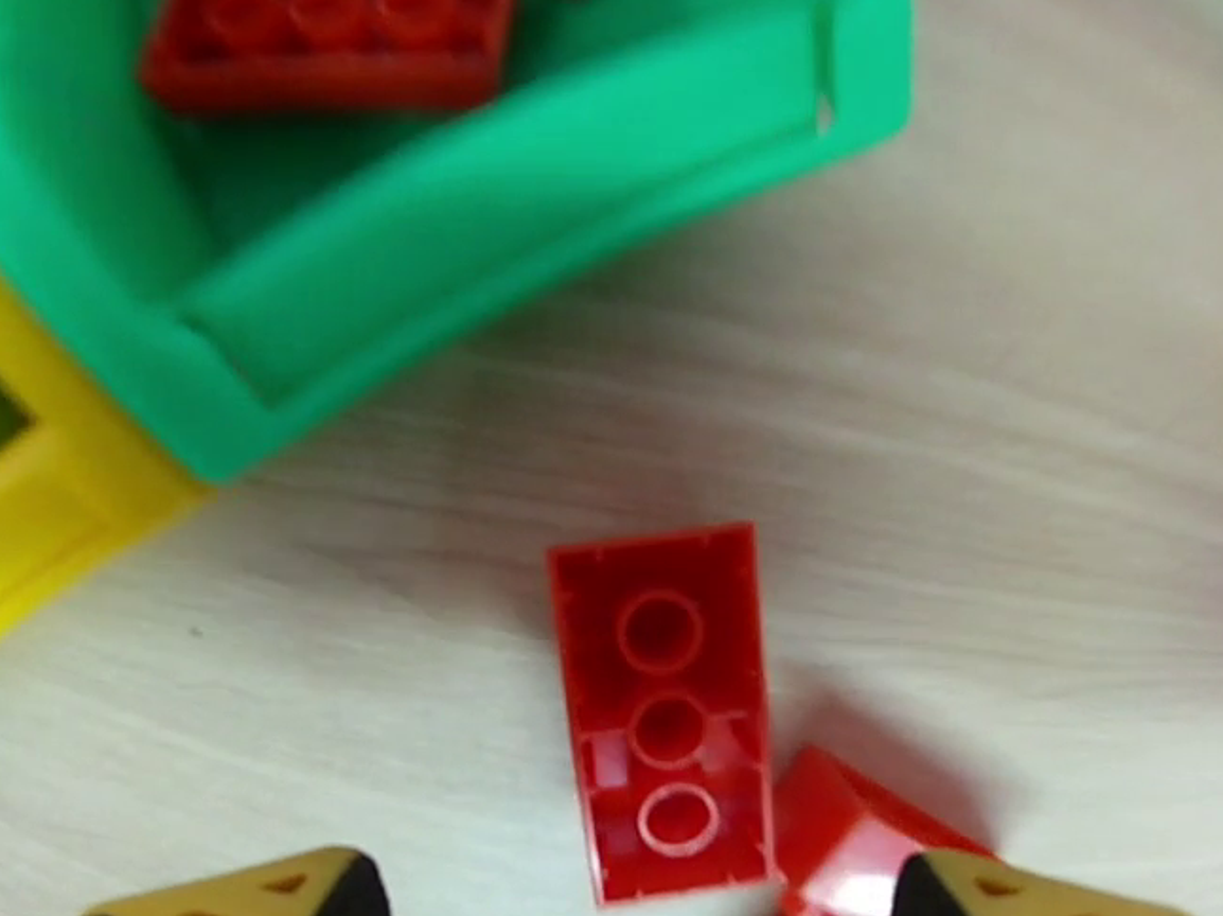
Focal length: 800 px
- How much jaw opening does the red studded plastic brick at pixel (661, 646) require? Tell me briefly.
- I'd put it at 3.1 centimeters.
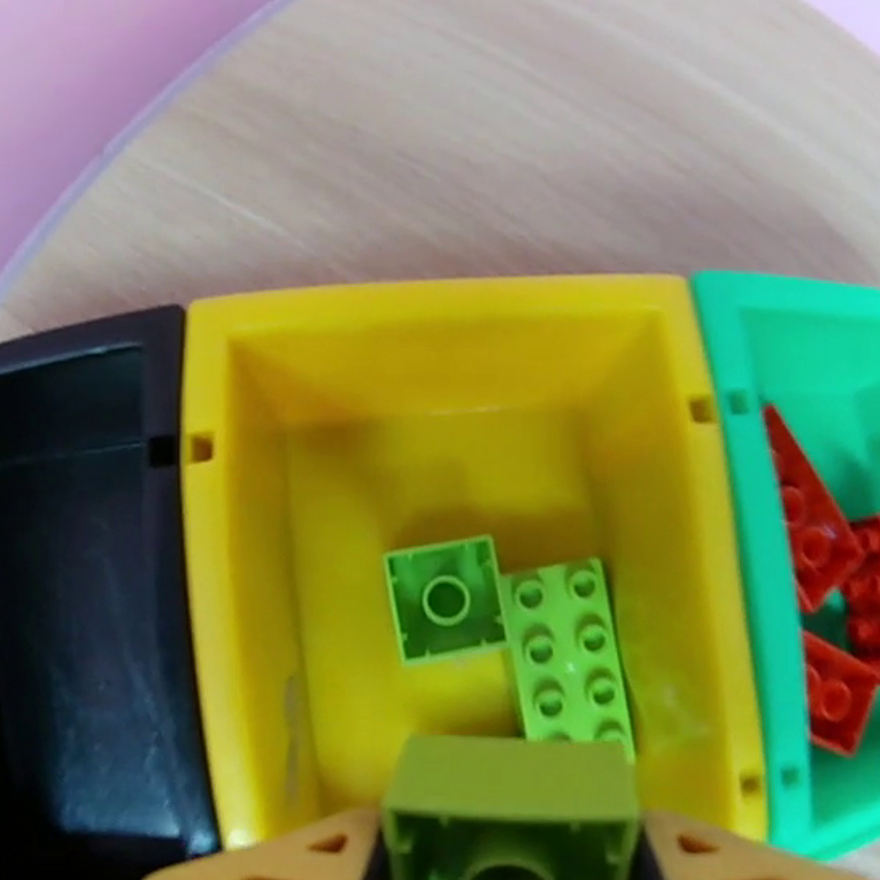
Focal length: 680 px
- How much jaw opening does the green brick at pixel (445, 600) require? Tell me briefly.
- I'd put it at 3.0 centimeters.
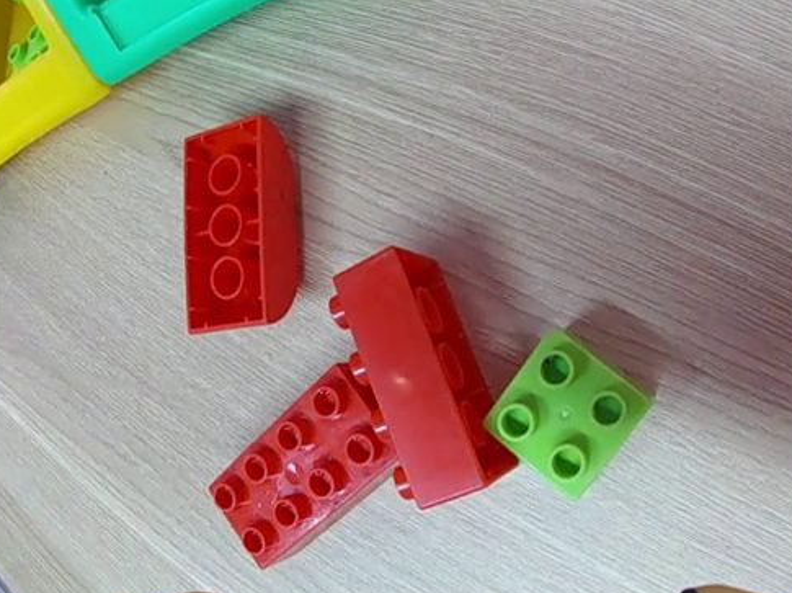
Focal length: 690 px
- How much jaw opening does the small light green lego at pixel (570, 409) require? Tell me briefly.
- I'd put it at 3.1 centimeters.
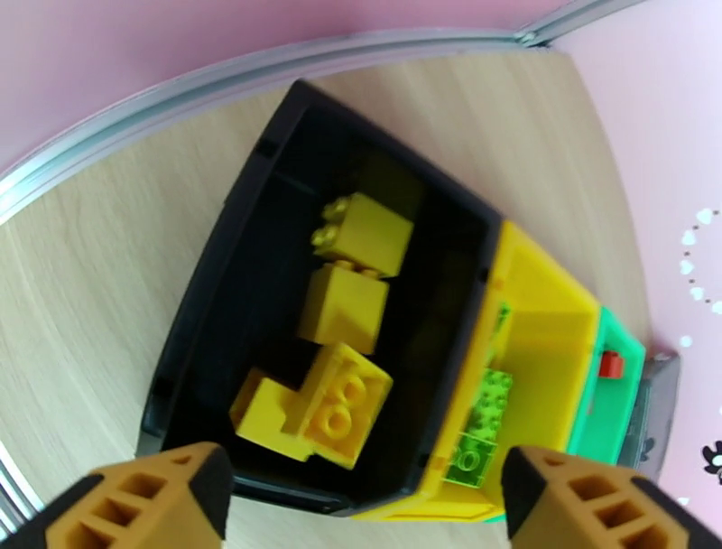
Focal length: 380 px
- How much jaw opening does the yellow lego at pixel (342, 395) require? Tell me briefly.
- I'd put it at 3.7 centimeters.
